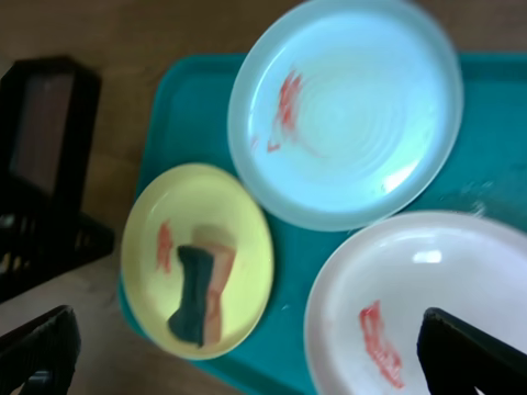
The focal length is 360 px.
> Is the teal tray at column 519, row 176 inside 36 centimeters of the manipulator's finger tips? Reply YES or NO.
YES.
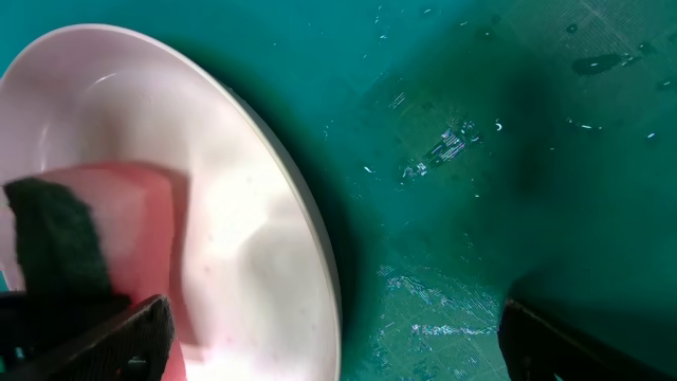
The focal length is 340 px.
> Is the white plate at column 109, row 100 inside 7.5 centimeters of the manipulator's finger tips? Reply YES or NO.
NO.
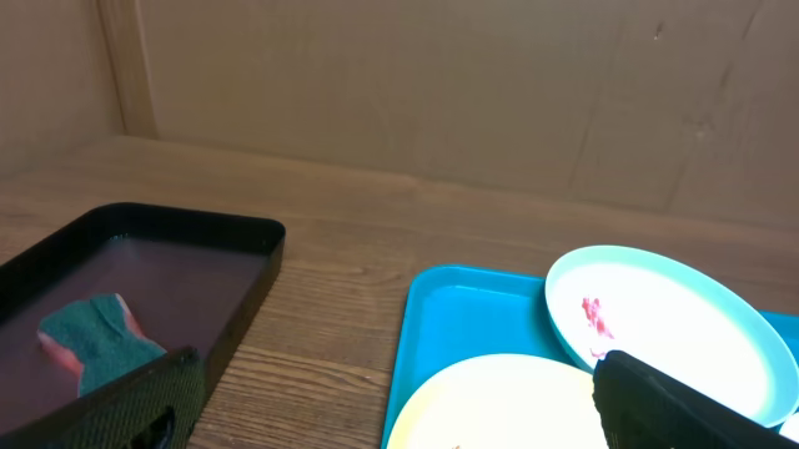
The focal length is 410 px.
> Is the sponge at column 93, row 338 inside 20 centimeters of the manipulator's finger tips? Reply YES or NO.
NO.
